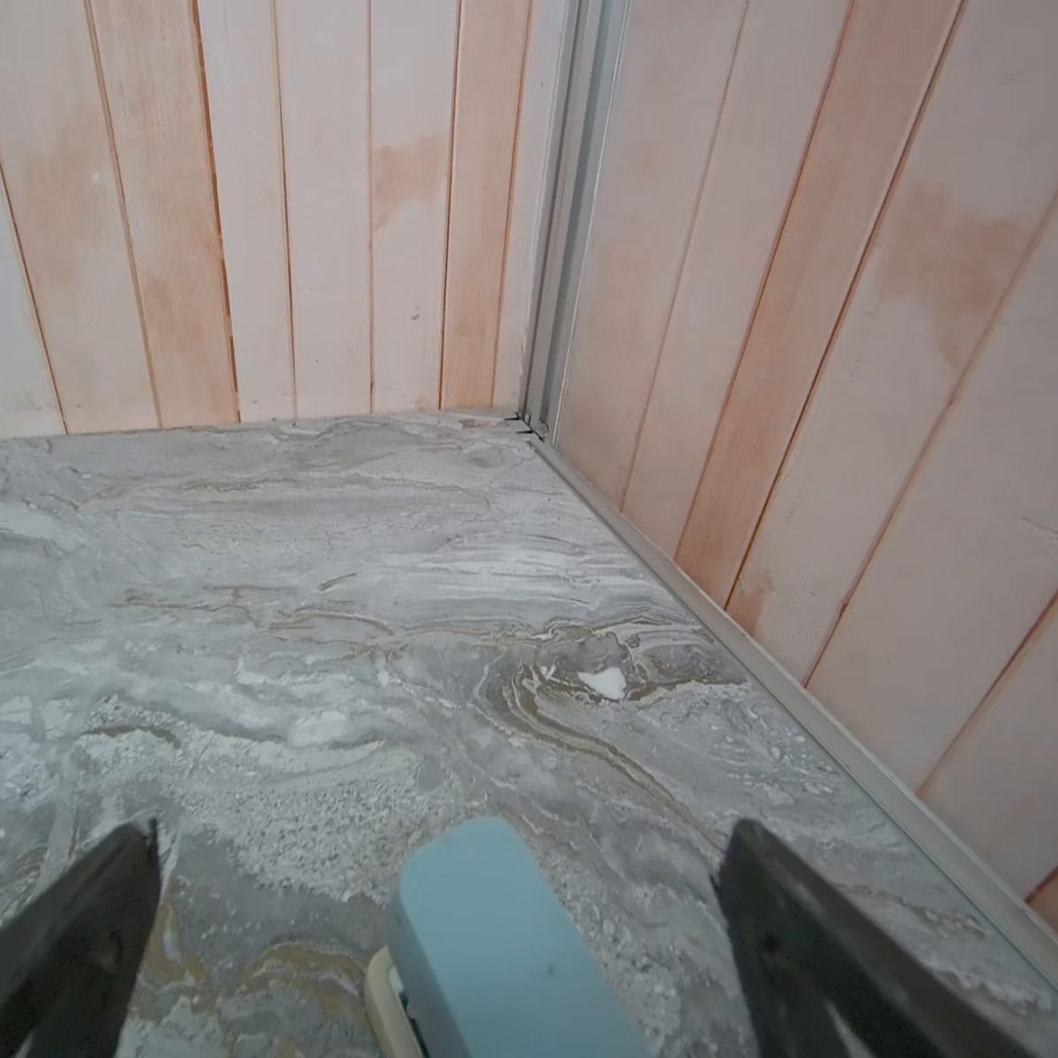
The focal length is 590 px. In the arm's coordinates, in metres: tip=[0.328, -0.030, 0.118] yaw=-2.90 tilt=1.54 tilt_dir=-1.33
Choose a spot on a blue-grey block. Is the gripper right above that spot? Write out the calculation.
Blue-grey block: pixel (506, 989)
Going straight down, the gripper lands at: (438, 1023)
Error right in the image ≈ 0.015 m
Error up in the image ≈ 0.006 m
Image right, in the arm's axes = (cos(yaw), sin(yaw)) = (cos(-2.90), sin(-2.90)) = (-0.971, -0.239)
Image up, in the arm's axes = (-sin(yaw), cos(yaw)) = (0.239, -0.971)
Move = error right × image right + error up × image up = 0.015 × (-0.971, -0.239) + 0.006 × (0.239, -0.971) = (-0.013, -0.009) m
New position = tip + move = (0.328, -0.030) + (-0.013, -0.009) = (0.315, -0.039) m
Distance to move = √((-0.013)² + (-0.009)²) = 0.016 m
Lined up (within 0.02 m)? 0.016 < 0.02, so yes
